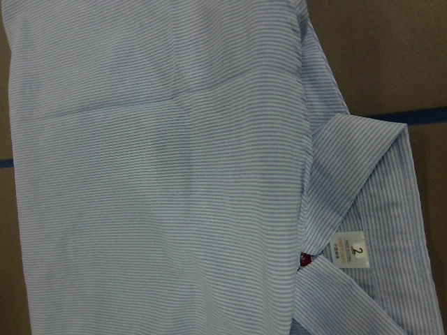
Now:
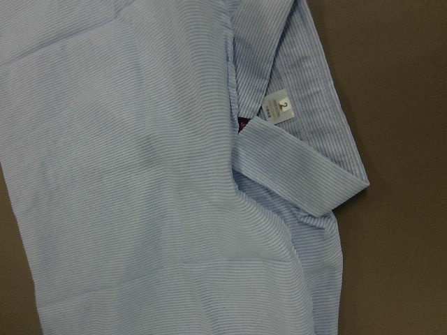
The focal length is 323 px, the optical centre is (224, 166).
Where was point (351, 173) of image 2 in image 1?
out of view
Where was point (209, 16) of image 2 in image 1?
[290, 142]
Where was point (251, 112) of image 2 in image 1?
[316, 249]
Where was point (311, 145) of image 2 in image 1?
[385, 308]
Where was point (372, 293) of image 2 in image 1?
out of view
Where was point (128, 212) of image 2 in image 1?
[151, 319]
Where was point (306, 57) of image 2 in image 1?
[397, 203]
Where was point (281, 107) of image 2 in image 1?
[355, 252]
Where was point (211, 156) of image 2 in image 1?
[266, 309]
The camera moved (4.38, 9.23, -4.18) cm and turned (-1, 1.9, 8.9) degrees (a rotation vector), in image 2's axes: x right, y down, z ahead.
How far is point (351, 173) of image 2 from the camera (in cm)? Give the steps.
Match in image 1: out of view, so can't triangulate
Depth ≈ 25.5 cm
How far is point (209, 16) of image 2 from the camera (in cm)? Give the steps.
Match in image 1: (290, 142)
Lens distortion: small
Corrected for the turn = (290, 142) rotated by (1, -1.9, -8.9) degrees = (274, 127)
Disparity in y = 127 − 16 = 111 px
Pixels from centre = 127 − 166 = -39 px
Depth = (focal length × move down − pixels from centre × move ahead) / disparity = (323 × 9.23 − (-39) × (-4.18)) / 111 = (2981.29 − 163.02) / 111 = 2818.27 / 111 = 25.4 cm
